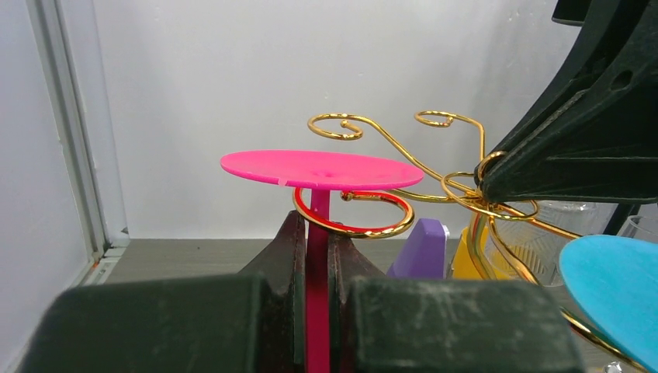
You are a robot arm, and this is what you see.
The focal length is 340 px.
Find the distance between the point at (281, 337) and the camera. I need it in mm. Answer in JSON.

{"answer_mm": 51}

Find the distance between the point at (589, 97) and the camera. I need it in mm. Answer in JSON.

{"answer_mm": 157}

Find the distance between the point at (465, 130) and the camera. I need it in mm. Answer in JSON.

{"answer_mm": 687}

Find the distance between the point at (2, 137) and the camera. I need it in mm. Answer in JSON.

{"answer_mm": 422}

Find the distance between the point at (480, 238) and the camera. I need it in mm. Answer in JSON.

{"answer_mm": 209}

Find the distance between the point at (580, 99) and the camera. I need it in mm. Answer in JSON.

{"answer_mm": 161}

